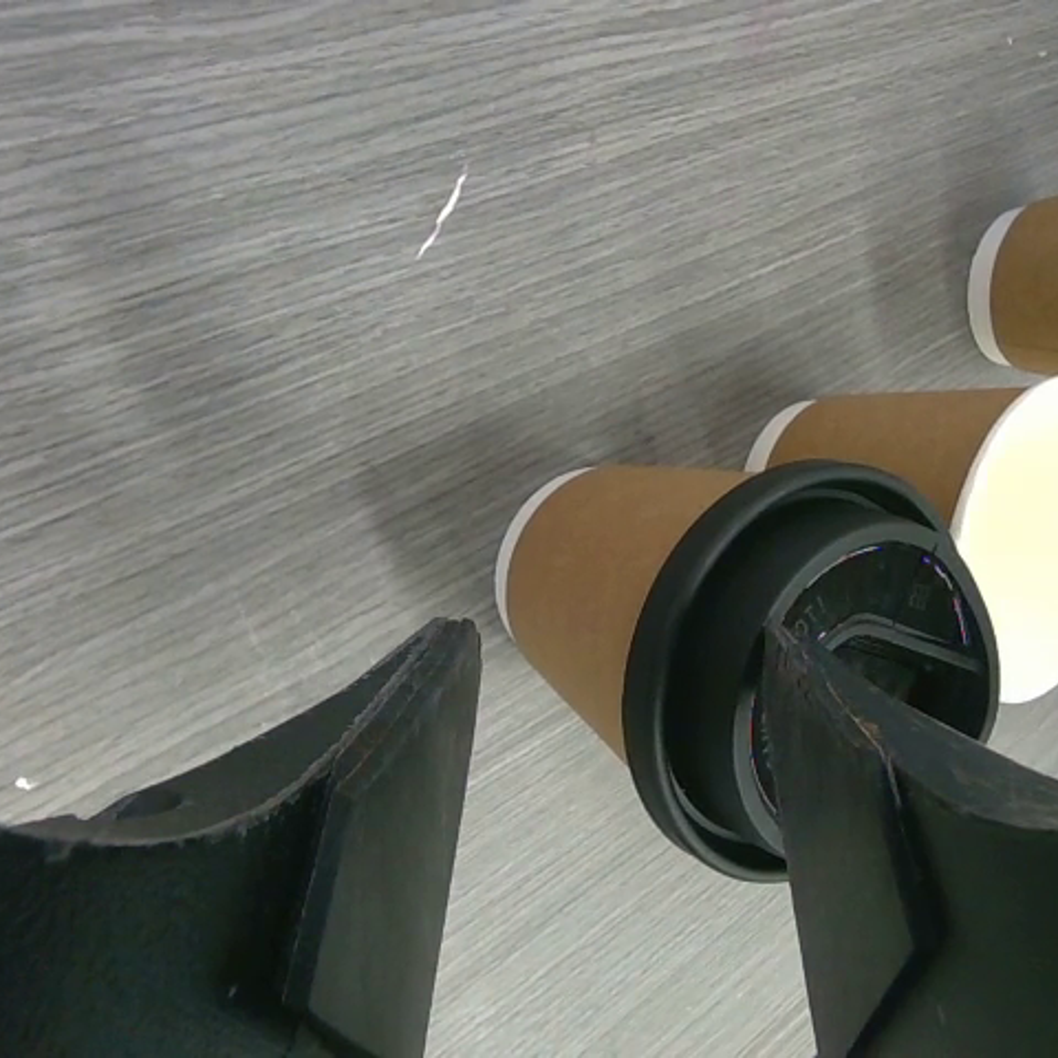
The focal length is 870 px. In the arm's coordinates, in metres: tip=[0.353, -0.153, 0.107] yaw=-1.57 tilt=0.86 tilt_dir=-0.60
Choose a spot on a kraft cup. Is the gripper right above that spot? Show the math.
Kraft cup: at (1028, 472)
Going straight down, the gripper lands at: (421, 544)
Error right in the image: about 0.122 m
Error up in the image: about 0.020 m
Image right, in the arm's axes = (cos(yaw), sin(yaw)) = (cos(-1.57), sin(-1.57)) = (0.001, -1.000)
Image up, in the arm's axes = (-sin(yaw), cos(yaw)) = (1.000, 0.001)
Move = error right * image right + error up * image up = 0.122 * (0.001, -1.000) + 0.020 * (1.000, 0.001) = (0.020, -0.122) m
Goal = tip + move = (0.353, -0.153) + (0.020, -0.122) = (0.373, -0.275) m
Distance to move = sqrt(0.020^2 + (-0.122)^2) = 0.124 m
Lined up (within 0.02 m)? 0.124 >= 0.02, so no
